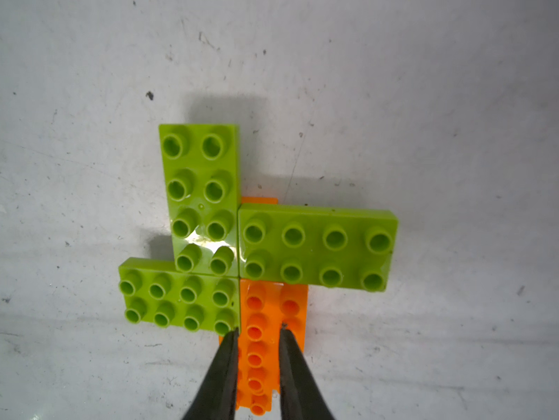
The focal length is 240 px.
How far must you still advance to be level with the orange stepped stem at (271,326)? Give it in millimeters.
17 mm
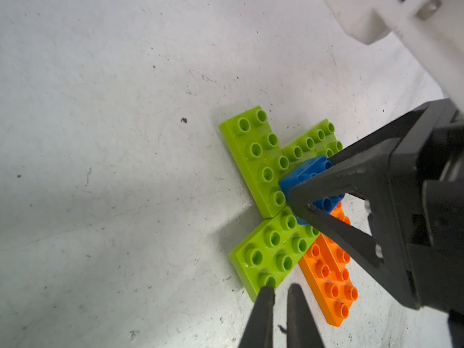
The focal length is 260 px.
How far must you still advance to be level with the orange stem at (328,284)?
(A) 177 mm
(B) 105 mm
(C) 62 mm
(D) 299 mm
(C)
